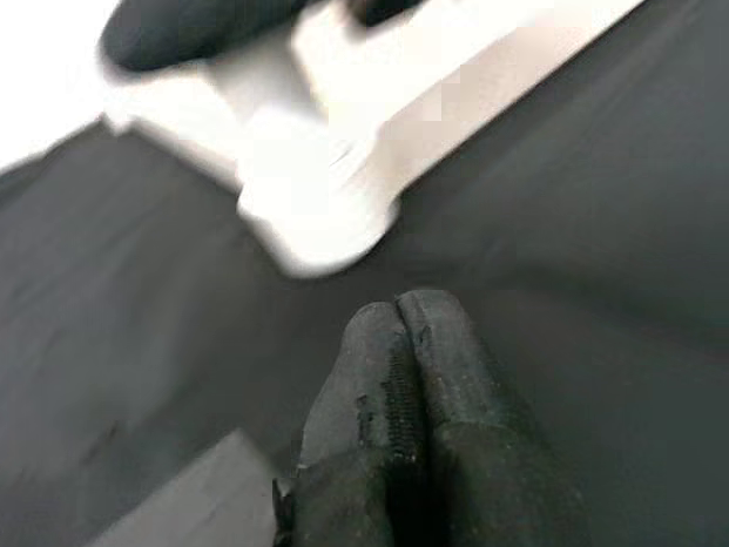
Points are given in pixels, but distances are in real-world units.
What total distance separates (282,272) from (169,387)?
7.0cm

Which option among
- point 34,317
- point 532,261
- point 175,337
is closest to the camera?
point 532,261

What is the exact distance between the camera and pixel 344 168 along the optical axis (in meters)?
0.170

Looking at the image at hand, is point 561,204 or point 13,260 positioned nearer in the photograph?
point 561,204

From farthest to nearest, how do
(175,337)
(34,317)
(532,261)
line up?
(34,317) > (175,337) > (532,261)

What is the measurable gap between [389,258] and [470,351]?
0.129 meters

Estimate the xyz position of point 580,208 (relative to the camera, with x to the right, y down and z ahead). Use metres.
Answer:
(0.083, -0.025, 0.182)

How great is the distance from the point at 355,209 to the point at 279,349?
0.064 metres

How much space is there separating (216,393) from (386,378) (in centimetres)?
13.9

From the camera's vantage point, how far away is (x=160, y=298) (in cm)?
24.9

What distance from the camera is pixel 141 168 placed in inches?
15.81

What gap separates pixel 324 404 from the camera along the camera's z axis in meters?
0.066

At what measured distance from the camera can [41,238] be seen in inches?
14.86

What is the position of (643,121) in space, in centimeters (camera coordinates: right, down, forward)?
(12.2, -6.6, 20.4)

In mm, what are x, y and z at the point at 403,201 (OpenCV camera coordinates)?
(18, -33, 219)

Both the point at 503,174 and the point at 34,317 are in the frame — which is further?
the point at 34,317

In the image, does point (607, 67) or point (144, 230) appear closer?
point (607, 67)

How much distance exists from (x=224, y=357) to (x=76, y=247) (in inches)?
8.22

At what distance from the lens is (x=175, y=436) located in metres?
0.178

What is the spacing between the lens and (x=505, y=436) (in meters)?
0.059

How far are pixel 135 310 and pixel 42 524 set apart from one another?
10.5 cm

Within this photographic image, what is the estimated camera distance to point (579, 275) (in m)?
0.167

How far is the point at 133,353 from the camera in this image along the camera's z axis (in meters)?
0.226
